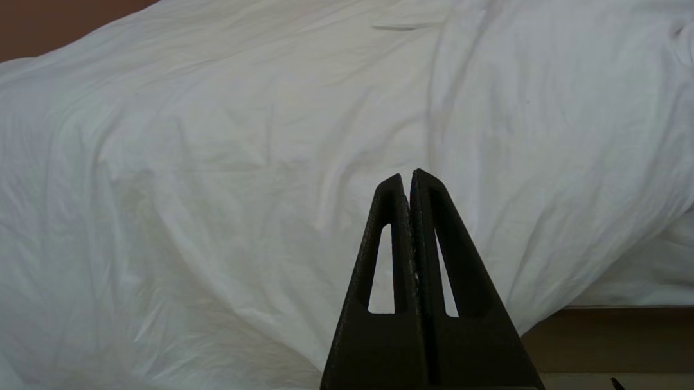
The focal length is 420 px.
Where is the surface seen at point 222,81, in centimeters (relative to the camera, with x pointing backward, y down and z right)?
(-53.1, -14.1, -15.4)

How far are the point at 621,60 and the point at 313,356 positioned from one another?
1.458 feet

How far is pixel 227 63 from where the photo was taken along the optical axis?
1.831ft

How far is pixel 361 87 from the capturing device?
48.6 cm

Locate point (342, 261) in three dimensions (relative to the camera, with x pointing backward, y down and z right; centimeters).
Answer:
(-45.4, 7.2, -0.5)

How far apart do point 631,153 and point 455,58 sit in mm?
206

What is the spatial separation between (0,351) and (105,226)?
11.61 inches

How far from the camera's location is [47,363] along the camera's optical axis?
0.599 m

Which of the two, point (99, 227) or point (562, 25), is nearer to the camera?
point (562, 25)

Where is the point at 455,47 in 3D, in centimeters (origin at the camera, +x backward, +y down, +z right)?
(-48.2, -17.1, 12.6)

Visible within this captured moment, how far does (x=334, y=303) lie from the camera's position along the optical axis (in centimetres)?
46.0

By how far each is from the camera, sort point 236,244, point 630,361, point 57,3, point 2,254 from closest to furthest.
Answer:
point 236,244
point 2,254
point 630,361
point 57,3

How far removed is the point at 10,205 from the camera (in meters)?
0.558

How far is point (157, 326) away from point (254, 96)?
323mm

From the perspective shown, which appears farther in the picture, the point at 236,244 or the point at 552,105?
the point at 236,244

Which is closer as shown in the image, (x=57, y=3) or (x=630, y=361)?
(x=630, y=361)

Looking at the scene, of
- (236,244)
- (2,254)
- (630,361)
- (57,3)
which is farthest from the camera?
(57,3)

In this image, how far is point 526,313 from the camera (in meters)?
0.407

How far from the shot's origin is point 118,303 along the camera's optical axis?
1.779ft

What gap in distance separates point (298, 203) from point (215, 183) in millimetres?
102

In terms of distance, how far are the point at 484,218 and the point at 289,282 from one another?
0.729 feet

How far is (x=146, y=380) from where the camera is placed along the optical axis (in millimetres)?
573

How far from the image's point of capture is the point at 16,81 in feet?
2.193
